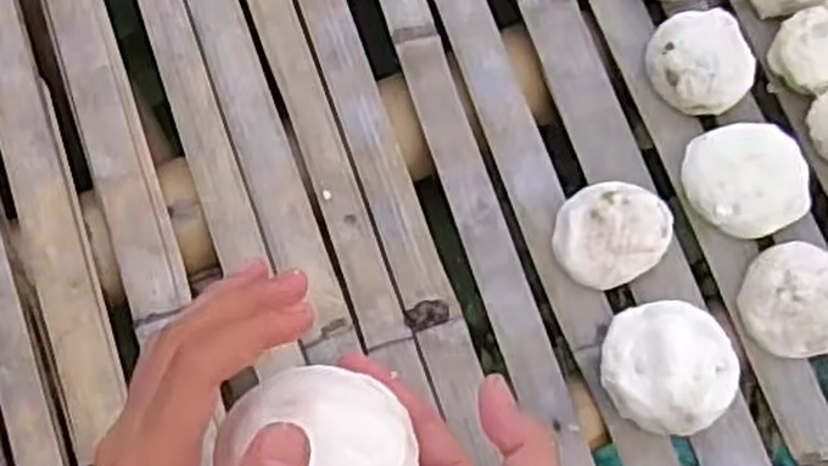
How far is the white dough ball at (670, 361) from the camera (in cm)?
66.2
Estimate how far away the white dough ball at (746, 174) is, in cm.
70.9
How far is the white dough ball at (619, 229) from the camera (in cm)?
69.2
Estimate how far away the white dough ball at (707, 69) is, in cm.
72.9
